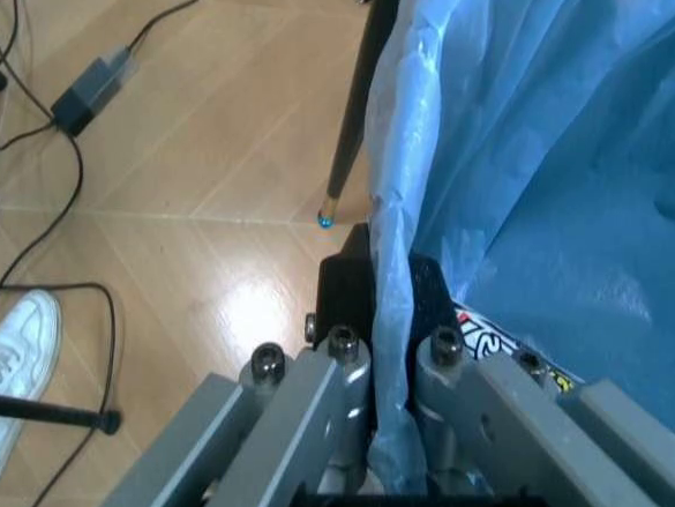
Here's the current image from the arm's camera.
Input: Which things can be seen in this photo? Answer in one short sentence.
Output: A gripper, blue plastic sheeting, a wooden floor, black cables, a white shoe and dark thin legs or poles are in view.
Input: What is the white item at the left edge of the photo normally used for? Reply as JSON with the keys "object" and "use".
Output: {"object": "shoe", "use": "worn on the foot to protect it while walking"}
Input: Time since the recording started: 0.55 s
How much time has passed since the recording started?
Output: 0.55 s
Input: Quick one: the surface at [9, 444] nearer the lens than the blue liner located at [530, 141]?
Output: no
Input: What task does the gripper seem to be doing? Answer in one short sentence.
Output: It seems to be gripping the edge of a blue plastic bag or liner, perhaps to handle or open it.
